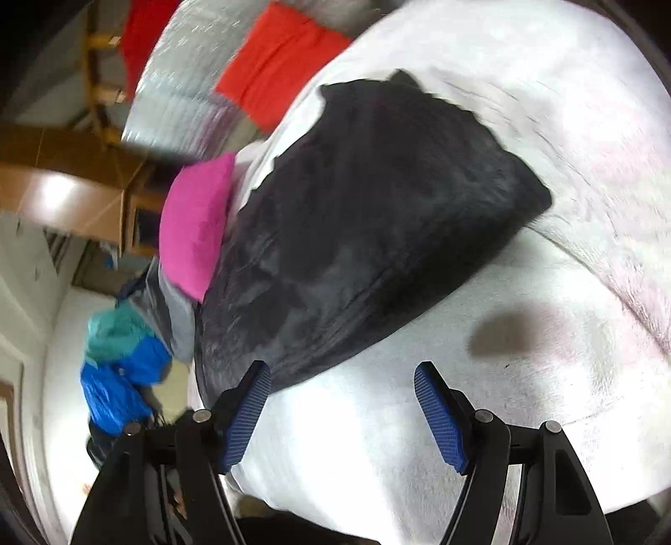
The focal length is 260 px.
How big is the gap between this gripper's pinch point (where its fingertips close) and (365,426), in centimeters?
6.9

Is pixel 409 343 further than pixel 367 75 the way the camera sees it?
No

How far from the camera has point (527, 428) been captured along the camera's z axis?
64 mm

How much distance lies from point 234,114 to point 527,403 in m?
1.124

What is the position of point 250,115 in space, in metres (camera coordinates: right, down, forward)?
(-0.285, -0.572, 0.641)

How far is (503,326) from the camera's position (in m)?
0.111

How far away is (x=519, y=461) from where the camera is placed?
56 millimetres

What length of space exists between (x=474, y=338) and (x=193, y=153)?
119.3 centimetres

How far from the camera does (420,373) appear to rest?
0.104m

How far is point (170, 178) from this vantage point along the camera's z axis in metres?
0.878

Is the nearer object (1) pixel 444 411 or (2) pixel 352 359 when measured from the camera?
(1) pixel 444 411

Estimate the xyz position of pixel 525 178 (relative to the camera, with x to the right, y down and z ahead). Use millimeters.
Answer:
(94, -59, 95)

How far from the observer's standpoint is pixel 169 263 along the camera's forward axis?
2.059 feet

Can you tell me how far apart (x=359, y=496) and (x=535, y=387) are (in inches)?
6.00

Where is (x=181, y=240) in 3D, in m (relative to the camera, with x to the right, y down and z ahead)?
(-0.405, -0.139, 0.559)

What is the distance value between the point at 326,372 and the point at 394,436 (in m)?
0.080

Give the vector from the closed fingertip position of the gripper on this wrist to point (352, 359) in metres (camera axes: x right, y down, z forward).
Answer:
(0.009, 0.011, 0.057)

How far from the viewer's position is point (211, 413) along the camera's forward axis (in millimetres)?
73

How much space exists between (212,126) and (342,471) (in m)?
1.135

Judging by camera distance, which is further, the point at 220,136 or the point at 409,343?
the point at 220,136

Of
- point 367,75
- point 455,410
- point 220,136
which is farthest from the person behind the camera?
point 220,136

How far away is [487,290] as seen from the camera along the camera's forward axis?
0.395 feet

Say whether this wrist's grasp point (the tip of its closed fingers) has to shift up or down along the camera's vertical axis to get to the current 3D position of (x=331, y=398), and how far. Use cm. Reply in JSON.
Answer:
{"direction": "down", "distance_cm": 4.7}

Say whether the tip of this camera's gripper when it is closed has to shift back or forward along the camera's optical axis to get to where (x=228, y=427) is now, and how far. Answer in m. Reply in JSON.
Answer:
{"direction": "back", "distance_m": 0.061}

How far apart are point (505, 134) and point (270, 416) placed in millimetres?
338

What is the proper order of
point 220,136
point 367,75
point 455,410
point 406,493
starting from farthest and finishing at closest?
1. point 220,136
2. point 367,75
3. point 406,493
4. point 455,410

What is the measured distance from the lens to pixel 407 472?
13.1 cm
